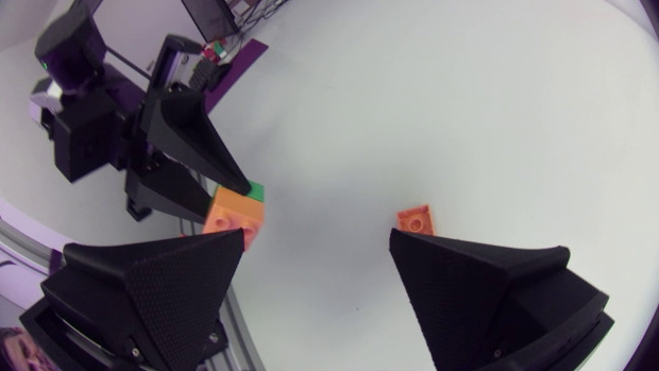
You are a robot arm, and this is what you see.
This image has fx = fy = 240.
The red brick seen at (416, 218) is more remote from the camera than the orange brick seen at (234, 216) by 8 centimeters.
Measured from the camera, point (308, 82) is 42 centimeters away.
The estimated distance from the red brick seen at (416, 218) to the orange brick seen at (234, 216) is 15 centimeters.
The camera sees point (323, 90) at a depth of 38 centimeters.
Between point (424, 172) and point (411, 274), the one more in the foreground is point (411, 274).
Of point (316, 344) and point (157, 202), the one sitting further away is point (316, 344).
